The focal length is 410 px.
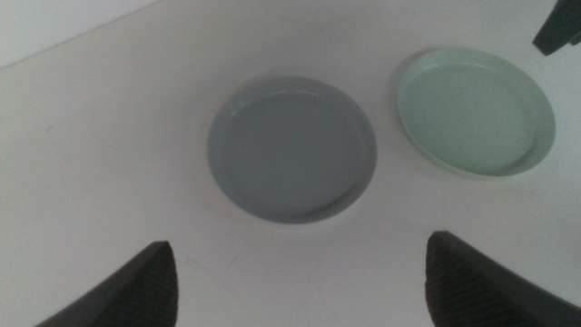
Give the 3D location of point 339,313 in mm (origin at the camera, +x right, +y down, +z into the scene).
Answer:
(47, 144, 394)

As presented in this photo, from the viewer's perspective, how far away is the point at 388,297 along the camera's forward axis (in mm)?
403

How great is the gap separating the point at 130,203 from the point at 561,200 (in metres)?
0.48

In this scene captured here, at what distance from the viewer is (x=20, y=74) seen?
0.52 metres

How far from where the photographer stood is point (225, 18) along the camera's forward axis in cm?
61.7

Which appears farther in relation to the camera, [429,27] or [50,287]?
[429,27]

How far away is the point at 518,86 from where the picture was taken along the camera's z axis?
21.82 inches

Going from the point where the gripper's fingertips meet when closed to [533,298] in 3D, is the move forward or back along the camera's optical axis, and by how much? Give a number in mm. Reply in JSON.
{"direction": "back", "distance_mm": 39}

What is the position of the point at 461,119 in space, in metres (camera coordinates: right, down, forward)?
(0.216, -0.056, 0.519)

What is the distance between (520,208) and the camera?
455 millimetres

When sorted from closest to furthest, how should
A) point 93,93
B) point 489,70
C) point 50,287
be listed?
point 50,287 < point 93,93 < point 489,70

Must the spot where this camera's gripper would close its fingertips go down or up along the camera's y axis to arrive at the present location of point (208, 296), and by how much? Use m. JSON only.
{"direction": "down", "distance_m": 0.097}

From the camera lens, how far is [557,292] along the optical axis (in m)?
0.41

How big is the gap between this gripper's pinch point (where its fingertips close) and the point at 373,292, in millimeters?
311

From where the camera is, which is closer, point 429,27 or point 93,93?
point 93,93

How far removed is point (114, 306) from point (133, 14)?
1.961 ft

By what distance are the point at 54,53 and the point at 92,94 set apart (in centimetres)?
8.8

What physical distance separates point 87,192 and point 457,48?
0.51 metres

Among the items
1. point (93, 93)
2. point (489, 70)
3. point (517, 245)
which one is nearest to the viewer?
point (517, 245)

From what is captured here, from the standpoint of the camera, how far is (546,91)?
0.55 metres

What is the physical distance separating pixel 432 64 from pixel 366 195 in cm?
23.9

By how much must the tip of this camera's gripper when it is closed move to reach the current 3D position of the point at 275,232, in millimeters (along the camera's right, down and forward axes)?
(-19, 41, 315)

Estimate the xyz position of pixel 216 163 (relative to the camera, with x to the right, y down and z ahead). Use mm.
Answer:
(-82, -1, 457)

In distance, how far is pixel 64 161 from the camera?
18.32 inches

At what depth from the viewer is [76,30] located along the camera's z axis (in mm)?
528

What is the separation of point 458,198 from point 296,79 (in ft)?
0.80

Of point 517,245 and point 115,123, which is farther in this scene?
point 115,123
